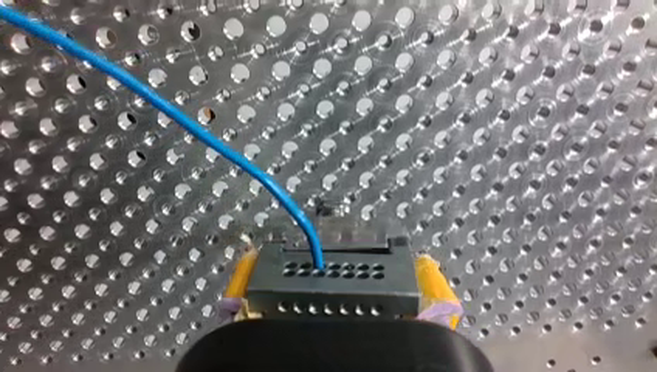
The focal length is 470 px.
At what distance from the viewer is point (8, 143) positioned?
240 mm

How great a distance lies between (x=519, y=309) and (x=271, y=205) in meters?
0.170

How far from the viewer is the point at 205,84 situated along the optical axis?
23.1 cm

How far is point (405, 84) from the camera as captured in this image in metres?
0.233

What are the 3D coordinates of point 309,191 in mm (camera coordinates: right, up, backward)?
(-12, 4, -256)

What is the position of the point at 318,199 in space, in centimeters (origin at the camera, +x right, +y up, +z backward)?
(-0.7, 0.0, -25.7)

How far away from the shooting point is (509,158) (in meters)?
0.251

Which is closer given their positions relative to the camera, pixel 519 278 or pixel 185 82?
pixel 185 82

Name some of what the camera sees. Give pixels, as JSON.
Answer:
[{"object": "black connector", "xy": [333, 281]}, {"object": "blue cable", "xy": [177, 117]}]

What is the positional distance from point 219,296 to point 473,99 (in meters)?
0.183

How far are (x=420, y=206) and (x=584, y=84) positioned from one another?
0.335 ft

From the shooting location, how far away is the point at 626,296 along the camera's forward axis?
0.293 metres

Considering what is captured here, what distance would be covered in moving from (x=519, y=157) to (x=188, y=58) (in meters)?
0.178

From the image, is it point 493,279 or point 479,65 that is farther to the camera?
point 493,279

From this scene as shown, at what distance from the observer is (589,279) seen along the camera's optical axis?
288 mm

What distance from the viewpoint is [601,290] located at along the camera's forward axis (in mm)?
292

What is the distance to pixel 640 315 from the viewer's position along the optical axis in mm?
300
